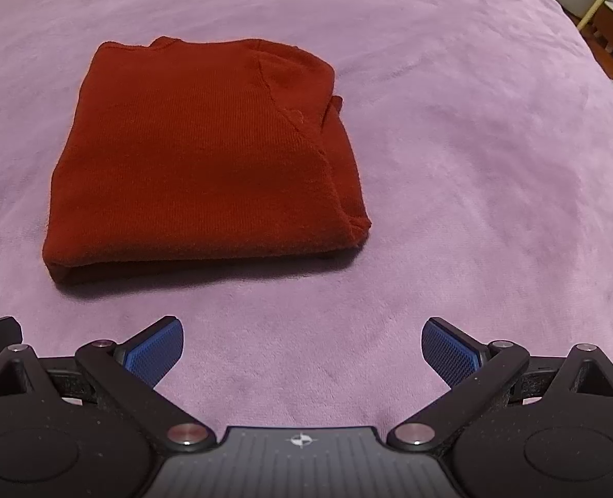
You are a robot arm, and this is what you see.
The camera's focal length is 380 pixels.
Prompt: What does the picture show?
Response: A folded rust-red garment lies on a soft light purple surface, with a black robotic gripper with blue pads in the foreground.

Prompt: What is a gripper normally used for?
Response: Grasping and holding objects

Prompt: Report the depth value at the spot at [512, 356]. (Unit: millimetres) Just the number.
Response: 85

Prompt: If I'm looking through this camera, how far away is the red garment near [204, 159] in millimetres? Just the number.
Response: 256

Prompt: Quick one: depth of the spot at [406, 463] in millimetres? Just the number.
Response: 51

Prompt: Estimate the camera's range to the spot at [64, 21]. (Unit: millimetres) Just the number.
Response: 441

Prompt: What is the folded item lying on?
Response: A light purple fabric surface

